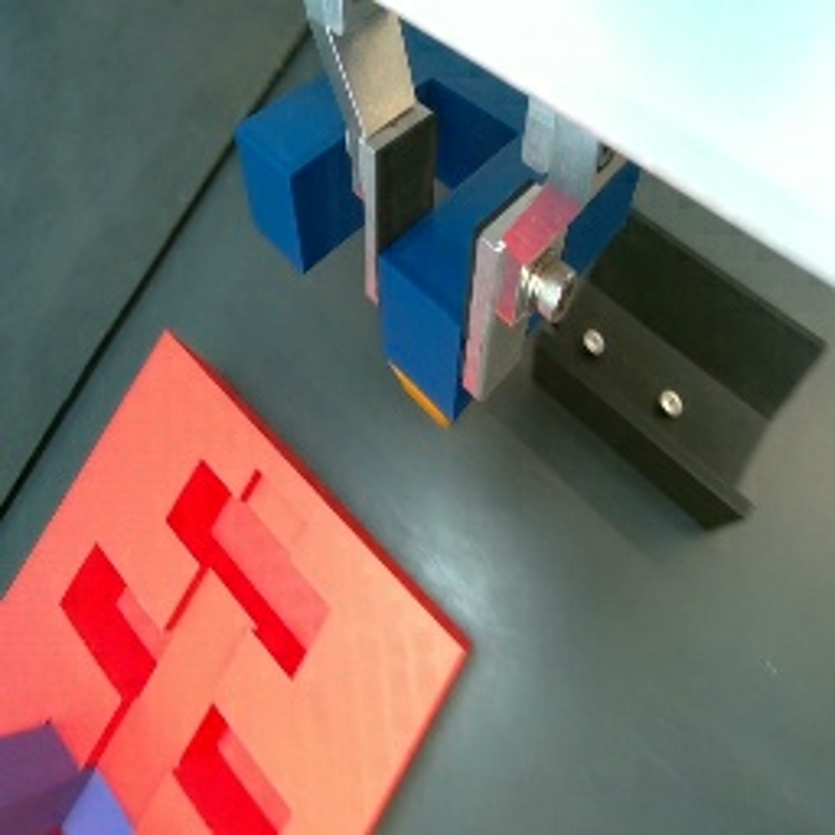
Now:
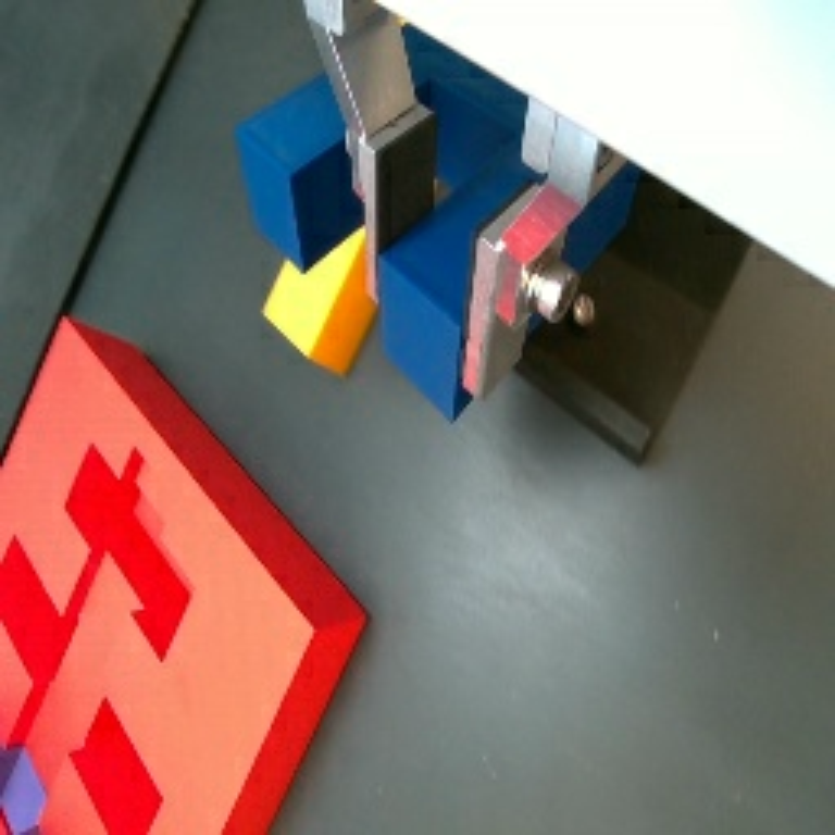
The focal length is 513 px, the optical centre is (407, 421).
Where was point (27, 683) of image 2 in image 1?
[114, 699]
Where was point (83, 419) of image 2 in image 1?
[191, 434]
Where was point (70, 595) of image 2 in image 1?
[172, 609]
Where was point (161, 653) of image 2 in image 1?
[292, 673]
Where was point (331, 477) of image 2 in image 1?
[433, 516]
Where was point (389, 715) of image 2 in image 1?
[493, 736]
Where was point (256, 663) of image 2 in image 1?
[403, 682]
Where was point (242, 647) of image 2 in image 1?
[388, 667]
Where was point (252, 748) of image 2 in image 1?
[399, 762]
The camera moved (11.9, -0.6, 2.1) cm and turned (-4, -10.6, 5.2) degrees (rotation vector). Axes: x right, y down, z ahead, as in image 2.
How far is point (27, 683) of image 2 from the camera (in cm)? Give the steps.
In image 1: (114, 699)
Lens distortion: small, but non-square pixels can throw off triangulation
Depth by eye ≈ 28.5 cm
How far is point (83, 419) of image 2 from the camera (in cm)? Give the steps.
In image 1: (191, 434)
Lens distortion: small
Without the rotation = (191, 434) rotated by (4, 10.6, -5.2) degrees = (296, 413)
Shift in x = 296 - 83 = 213 px
Pixels from centre = 296 - 407 = -111 px
Depth = (focal length * move right - pixels from centre * move ahead) / shift = (513 * 11.9 - (-111) * 2.1) / 213 = (6104.7 - (-233.1)) / 213 = 6337.8 / 213 = 29.8 cm
